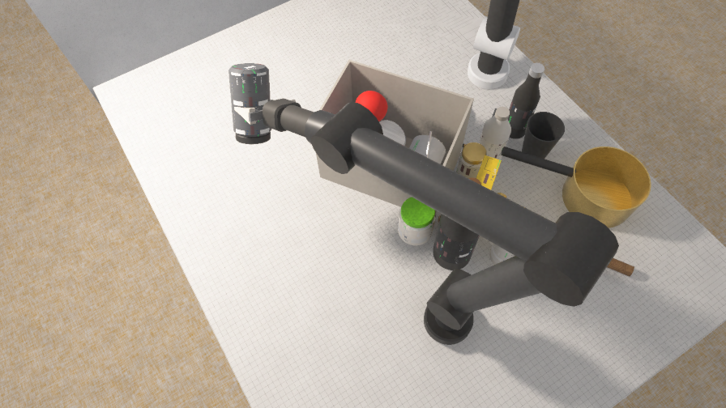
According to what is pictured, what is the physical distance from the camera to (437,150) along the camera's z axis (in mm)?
1284

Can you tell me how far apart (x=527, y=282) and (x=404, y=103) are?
2.196 ft

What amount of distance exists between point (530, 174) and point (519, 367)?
47.5cm

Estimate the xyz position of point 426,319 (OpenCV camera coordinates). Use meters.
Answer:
(0.134, 0.244, 1.135)

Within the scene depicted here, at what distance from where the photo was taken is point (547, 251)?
25.16 inches

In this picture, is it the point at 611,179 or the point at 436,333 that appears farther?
the point at 611,179

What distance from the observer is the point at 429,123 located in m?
1.307

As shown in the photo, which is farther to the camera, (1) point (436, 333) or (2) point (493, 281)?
(1) point (436, 333)

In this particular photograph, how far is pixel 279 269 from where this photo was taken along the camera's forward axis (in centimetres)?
123.2

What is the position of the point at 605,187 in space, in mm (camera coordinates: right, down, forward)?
(590, -40, 1310)

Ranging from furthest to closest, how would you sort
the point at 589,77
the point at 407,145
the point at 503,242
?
1. the point at 589,77
2. the point at 407,145
3. the point at 503,242

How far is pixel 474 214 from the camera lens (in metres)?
0.705

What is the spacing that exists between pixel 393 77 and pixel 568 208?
51.9 cm

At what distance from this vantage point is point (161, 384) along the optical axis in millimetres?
1918

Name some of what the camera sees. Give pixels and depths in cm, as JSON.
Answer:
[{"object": "bottle", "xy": [525, 101], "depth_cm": 126.2}, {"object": "pot", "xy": [599, 182], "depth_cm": 131.6}, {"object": "jar", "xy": [248, 96], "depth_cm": 98.7}]

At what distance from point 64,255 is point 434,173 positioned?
1.943m

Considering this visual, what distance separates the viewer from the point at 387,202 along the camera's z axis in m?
1.308

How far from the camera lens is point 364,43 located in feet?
5.110
